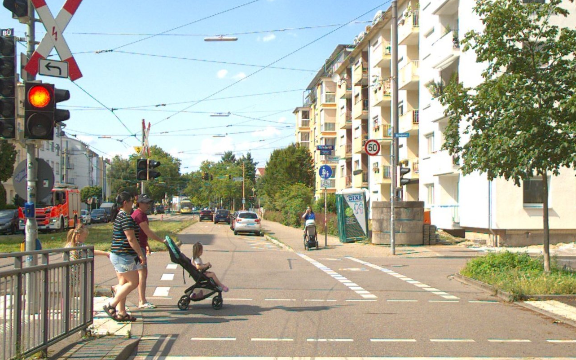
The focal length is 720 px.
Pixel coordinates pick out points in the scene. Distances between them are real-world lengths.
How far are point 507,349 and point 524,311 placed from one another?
3397 millimetres

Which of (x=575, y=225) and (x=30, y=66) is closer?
(x=30, y=66)

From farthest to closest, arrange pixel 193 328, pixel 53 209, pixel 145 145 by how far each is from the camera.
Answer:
pixel 53 209 > pixel 145 145 > pixel 193 328

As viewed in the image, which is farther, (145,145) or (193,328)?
(145,145)

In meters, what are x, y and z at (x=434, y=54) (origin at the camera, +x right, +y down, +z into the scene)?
(7.80, -6.37, 38.90)

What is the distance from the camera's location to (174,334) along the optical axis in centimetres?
859

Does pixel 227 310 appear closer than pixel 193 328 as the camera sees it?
No

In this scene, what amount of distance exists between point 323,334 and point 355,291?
511 cm

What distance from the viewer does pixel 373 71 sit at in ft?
187

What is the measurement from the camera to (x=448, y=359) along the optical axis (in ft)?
23.6

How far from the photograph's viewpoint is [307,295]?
12914 millimetres

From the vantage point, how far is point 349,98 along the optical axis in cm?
6928

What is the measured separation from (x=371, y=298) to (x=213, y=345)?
16.5ft

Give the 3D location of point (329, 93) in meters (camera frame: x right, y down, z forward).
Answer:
(4.36, -8.56, 75.80)

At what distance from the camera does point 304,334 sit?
864 cm

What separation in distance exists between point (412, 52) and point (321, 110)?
29.5 meters

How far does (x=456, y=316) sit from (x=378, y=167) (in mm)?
42353

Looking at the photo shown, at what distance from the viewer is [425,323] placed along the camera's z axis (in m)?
9.53

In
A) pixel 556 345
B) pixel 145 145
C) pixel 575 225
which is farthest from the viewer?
pixel 575 225

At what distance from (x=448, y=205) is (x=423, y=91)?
7.23m

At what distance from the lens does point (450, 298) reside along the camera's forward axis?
1253 centimetres

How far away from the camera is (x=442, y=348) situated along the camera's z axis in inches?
305

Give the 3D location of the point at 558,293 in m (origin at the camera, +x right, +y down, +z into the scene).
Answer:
(4.65, 1.86, 12.45)
